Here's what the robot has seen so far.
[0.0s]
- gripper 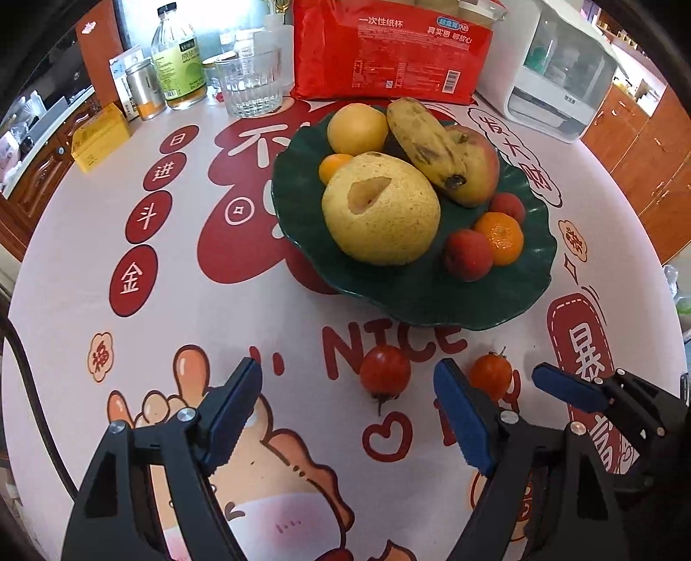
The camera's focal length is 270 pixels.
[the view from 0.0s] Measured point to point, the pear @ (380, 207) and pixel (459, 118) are 30.3 cm apart.
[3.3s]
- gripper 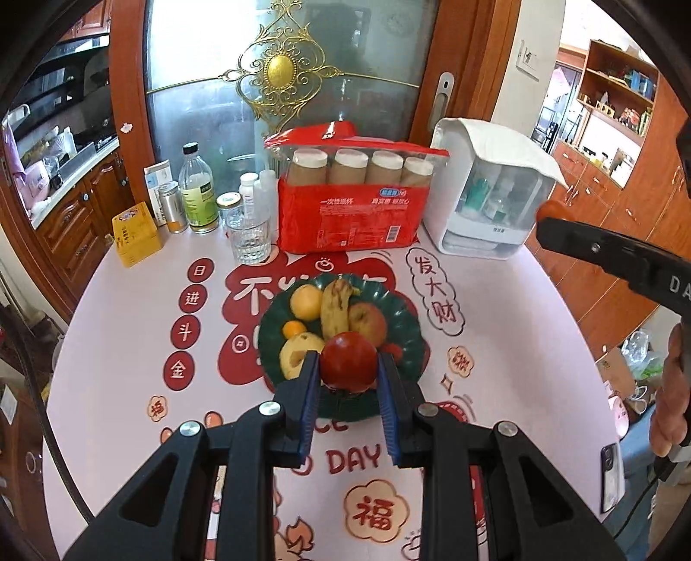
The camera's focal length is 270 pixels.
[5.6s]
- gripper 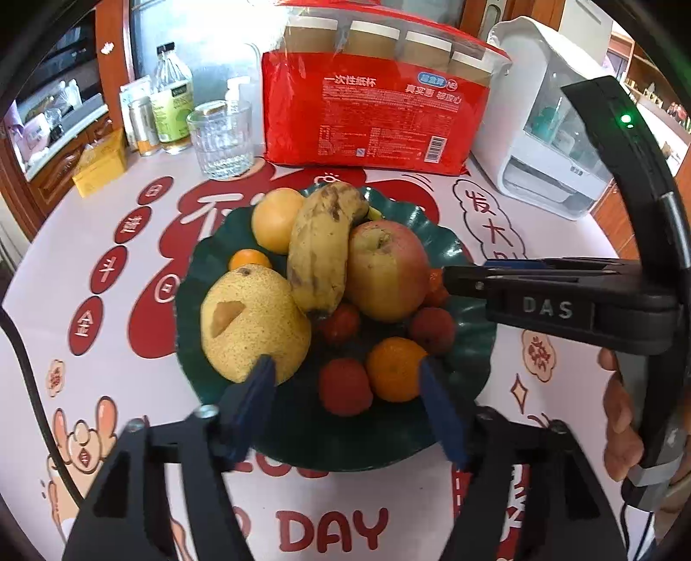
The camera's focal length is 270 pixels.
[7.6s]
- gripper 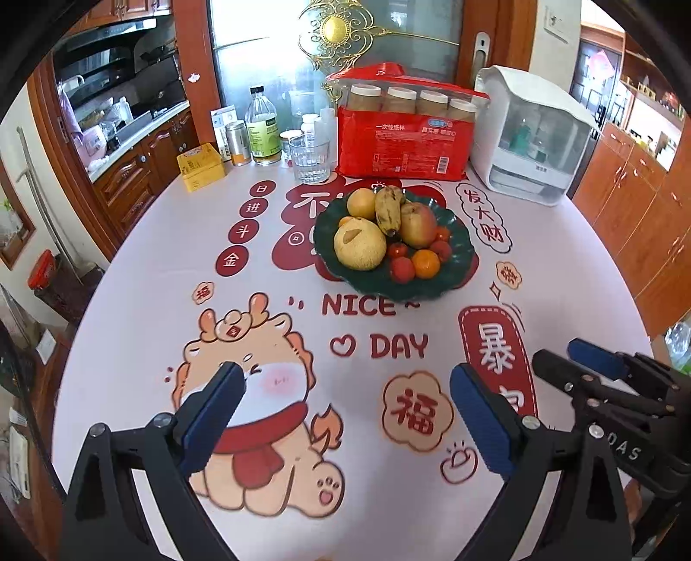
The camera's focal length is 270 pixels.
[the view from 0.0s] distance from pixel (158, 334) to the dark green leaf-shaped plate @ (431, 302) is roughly 17.9 cm
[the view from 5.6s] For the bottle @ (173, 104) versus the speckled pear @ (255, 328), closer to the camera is the speckled pear.
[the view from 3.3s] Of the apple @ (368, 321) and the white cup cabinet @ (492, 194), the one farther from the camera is the white cup cabinet.
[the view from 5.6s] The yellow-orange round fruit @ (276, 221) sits 18.5 cm from the camera.
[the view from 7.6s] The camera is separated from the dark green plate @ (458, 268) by 34.3 cm.
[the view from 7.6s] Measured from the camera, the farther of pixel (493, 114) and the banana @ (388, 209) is pixel (493, 114).
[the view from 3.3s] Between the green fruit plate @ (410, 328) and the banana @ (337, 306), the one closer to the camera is the banana.
